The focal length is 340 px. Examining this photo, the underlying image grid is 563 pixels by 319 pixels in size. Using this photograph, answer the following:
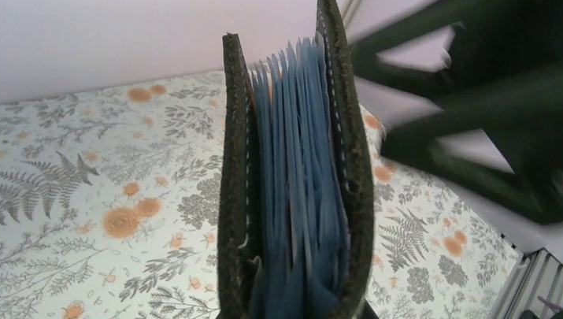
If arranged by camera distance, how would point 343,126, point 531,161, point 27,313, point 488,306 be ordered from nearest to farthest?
point 343,126, point 531,161, point 27,313, point 488,306

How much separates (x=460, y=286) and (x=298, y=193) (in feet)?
2.137

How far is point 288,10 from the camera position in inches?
30.25

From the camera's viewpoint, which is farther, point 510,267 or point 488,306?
point 510,267

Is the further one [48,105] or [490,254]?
[490,254]

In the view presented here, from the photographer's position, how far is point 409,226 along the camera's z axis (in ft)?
2.125

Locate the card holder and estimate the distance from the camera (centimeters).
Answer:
[295,209], 6.7 centimeters

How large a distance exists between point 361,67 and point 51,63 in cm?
54.9

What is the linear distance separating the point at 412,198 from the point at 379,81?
60.7cm

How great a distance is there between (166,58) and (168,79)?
4.5 centimetres

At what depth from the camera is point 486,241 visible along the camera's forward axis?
2.287 feet

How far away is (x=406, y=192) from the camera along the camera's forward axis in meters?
0.711

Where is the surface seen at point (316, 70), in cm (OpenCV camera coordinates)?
(0.8, -2.0, 7.8)

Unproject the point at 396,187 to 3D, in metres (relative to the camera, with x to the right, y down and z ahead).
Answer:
(0.243, 0.059, 0.709)

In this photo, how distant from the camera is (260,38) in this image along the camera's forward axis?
2.547 ft

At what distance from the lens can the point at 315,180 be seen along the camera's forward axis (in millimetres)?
69

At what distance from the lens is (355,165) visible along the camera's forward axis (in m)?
0.063

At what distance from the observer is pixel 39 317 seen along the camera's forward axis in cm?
36.7
